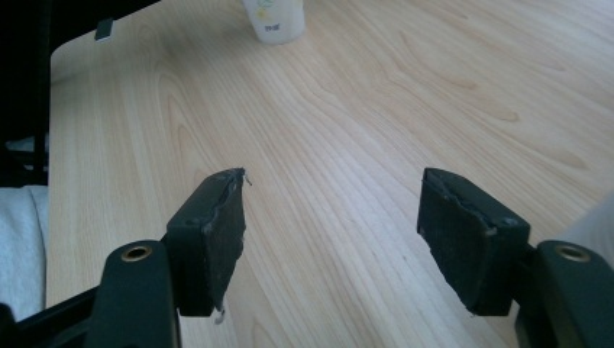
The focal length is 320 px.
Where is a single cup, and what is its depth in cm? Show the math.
Pixel: (275, 18)
Endpoints: (251, 22), (304, 22)
Span in pixels = 304 - 251 = 53 px
Actual span ≈ 5.4 cm
Depth = focal length × actual span / span in pixels = 320 × 5.4 / 53 = 32.6 cm
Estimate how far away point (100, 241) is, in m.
0.23
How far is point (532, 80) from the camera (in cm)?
24.1
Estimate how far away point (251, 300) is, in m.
0.19
